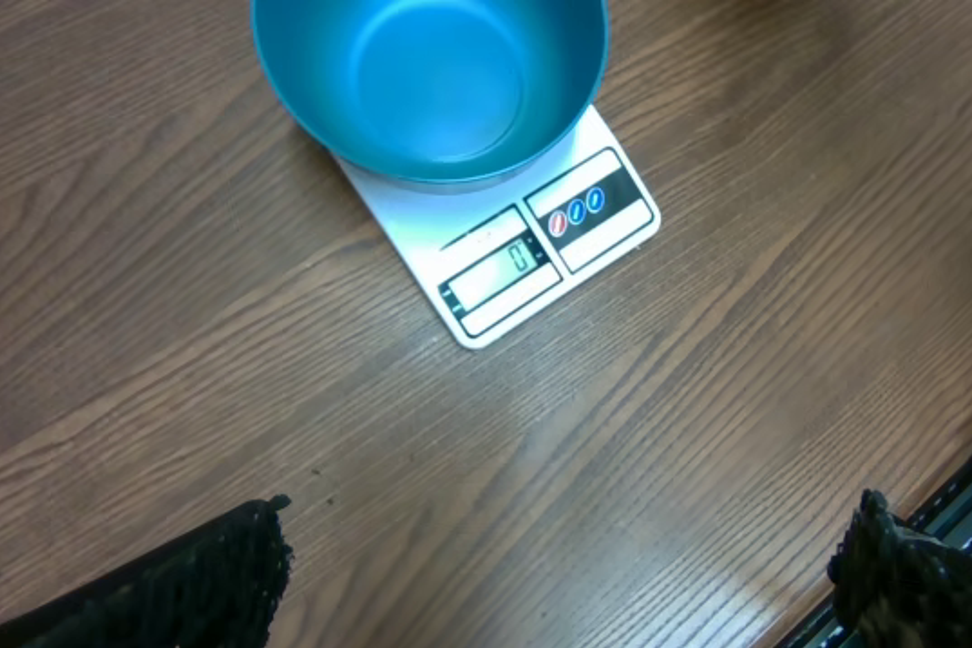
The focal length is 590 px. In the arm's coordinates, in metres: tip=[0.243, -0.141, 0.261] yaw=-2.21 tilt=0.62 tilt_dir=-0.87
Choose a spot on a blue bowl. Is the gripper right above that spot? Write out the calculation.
Blue bowl: at (437, 87)
Going straight down, the gripper lands at: (496, 445)
Offset right in the image: about -0.044 m
Offset up in the image: about 0.208 m
Image right, in the arm's axes = (cos(yaw), sin(yaw)) = (cos(-2.21), sin(-2.21)) = (-0.597, -0.803)
Image up, in the arm's axes = (-sin(yaw), cos(yaw)) = (0.803, -0.597)
Move = offset right * image right + offset up * image up = -0.044 * (-0.597, -0.803) + 0.208 * (0.803, -0.597) = (0.193, -0.089) m
New position = tip + move = (0.243, -0.141) + (0.193, -0.089) = (0.436, -0.230) m
Length of the move = sqrt(0.193^2 + (-0.089)^2) = 0.213 m
Lined up (within 0.02 m)? 0.213 >= 0.02, so no
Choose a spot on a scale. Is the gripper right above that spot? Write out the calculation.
Scale: at (502, 245)
Going straight down, the gripper lands at: (496, 445)
Offset right in the image: about -0.001 m
Offset up in the image: about 0.120 m
Image right, in the arm's axes = (cos(yaw), sin(yaw)) = (cos(-2.21), sin(-2.21)) = (-0.597, -0.803)
Image up, in the arm's axes = (-sin(yaw), cos(yaw)) = (0.803, -0.597)
Move = offset right * image right + offset up * image up = -0.001 * (-0.597, -0.803) + 0.120 * (0.803, -0.597) = (0.097, -0.071) m
New position = tip + move = (0.243, -0.141) + (0.097, -0.071) = (0.340, -0.212) m
Length of the move = sqrt(0.097^2 + (-0.071)^2) = 0.120 m
Lined up (within 0.02 m)? 0.120 >= 0.02, so no
